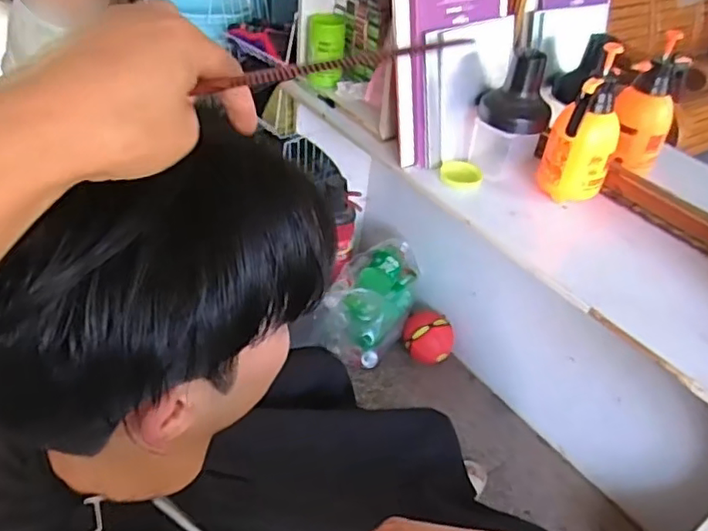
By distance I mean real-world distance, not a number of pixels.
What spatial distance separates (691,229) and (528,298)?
19.66 inches

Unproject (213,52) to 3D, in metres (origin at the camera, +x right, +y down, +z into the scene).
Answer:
(-0.061, -0.093, 0.270)

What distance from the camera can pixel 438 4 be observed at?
123.6 centimetres

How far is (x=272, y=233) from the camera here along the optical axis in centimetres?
32.9

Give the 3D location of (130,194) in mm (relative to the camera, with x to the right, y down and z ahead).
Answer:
(-101, -32, 277)

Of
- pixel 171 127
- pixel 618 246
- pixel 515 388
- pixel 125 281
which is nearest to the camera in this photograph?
pixel 171 127

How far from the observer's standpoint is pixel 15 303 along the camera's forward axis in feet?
0.884

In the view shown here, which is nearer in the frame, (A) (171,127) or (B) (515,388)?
(A) (171,127)

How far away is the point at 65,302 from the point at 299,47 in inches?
57.06

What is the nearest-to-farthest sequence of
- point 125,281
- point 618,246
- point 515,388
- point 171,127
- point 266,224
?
1. point 171,127
2. point 125,281
3. point 266,224
4. point 618,246
5. point 515,388

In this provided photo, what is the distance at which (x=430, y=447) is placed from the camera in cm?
106.8

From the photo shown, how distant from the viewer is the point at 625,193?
1.265 metres

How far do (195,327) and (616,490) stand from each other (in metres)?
1.535

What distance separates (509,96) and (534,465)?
941mm

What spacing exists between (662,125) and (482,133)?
1.200 feet

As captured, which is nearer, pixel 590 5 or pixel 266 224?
pixel 266 224

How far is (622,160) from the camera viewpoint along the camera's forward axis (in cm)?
133.0

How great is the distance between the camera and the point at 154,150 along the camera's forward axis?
0.772 ft

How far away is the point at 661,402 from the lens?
132.0cm

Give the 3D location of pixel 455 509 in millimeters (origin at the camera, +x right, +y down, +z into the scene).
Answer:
(179, 429, 1058)

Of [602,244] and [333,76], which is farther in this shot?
[333,76]

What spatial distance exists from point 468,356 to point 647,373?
0.622m

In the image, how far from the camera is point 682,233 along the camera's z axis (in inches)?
46.56
